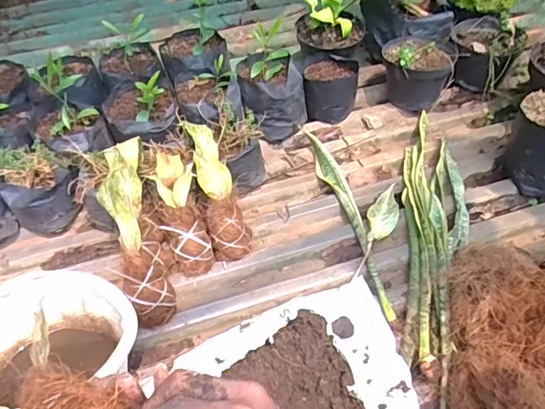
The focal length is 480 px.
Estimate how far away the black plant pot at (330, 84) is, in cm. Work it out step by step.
Endpoints: (330, 54), (330, 124)
Actual span: about 17.3 cm
Span in pixels = 124 - 54 = 70 px
Depth = focal length * actual span / span in pixels = 480 * 17.3 / 70 = 118.6 cm
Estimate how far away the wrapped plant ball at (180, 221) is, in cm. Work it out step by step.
Endpoints: (165, 152), (195, 275)
Actual span: about 23.6 cm
Span in pixels = sqrt((195 - 165)^2 + (275 - 152)^2) = 127 px
Depth = focal length * actual span / span in pixels = 480 * 23.6 / 127 = 89.2 cm
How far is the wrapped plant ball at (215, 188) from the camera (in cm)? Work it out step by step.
Endpoints: (194, 123), (239, 260)
Actual span: about 27.5 cm
Span in pixels = sqrt((239 - 194)^2 + (260 - 123)^2) = 144 px
Depth = focal length * actual span / span in pixels = 480 * 27.5 / 144 = 91.7 cm
